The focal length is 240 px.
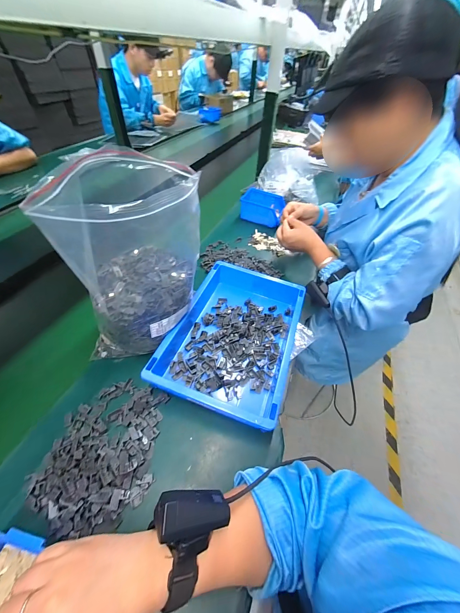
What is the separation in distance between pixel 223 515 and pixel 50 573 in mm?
148

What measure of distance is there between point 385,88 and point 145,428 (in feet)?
2.15

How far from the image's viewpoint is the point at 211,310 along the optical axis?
0.53 meters

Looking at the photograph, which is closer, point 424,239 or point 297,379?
point 424,239

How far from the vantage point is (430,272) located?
16.65 inches

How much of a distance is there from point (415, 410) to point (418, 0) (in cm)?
145.7

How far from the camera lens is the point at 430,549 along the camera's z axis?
19.3 centimetres

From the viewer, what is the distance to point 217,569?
0.775 ft

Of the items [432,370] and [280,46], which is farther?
[432,370]

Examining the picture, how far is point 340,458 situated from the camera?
997 mm

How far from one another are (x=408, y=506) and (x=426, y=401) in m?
0.52

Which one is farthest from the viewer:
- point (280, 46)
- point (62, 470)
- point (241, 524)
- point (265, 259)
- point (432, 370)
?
point (432, 370)

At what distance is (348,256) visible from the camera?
1.800 feet

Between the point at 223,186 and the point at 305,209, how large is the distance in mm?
591

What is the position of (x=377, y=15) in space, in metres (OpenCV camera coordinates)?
(0.223, -0.440, 0.356)

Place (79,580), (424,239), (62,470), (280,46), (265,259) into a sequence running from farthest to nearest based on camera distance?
(280,46) > (265,259) > (424,239) > (62,470) > (79,580)

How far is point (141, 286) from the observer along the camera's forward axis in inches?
15.17

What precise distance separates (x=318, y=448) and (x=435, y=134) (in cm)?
109.1

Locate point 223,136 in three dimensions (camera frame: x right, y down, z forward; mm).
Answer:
(-52, -1533, 2167)

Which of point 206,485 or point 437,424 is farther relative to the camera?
point 437,424

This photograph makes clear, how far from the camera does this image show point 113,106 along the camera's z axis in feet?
3.48

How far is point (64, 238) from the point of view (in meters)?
0.29

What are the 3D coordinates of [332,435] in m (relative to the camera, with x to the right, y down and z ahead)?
(0.445, 0.556, 1.039)
